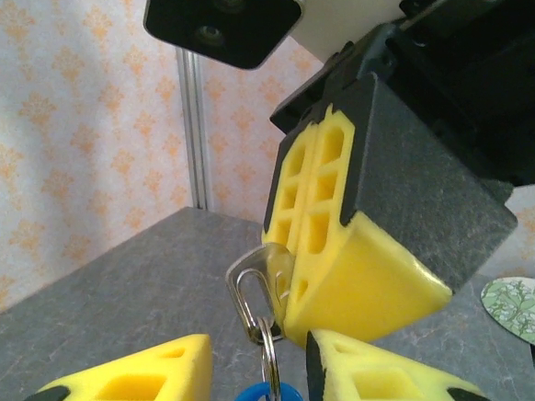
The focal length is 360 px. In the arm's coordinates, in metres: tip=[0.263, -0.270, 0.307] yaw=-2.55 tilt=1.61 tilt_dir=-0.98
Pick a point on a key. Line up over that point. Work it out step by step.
Key: pixel (275, 260)
Where the gripper would land: (258, 349)
Error right in the picture ≈ 0.005 m
Error up in the picture ≈ 0.012 m
Picture right, in the arm's axes = (cos(yaw), sin(yaw)) = (cos(-2.55), sin(-2.55)) = (-0.830, -0.558)
Picture up, in the arm's axes = (-sin(yaw), cos(yaw)) = (0.558, -0.830)
Move = error right * picture right + error up * picture up = 0.005 * (-0.830, -0.558) + 0.012 * (0.558, -0.830) = (0.003, -0.013) m
Target = tip + move = (0.263, -0.270) + (0.003, -0.013) = (0.266, -0.283) m
Distance to move = sqrt(0.003^2 + (-0.013)^2) = 0.013 m
Lined up to begin with (within 0.02 m)? 0.013 < 0.02, so yes
